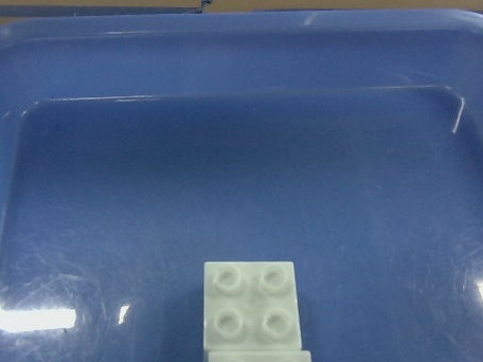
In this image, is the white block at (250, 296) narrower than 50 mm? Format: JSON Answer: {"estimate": true}
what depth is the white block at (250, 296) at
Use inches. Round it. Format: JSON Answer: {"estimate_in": 7}
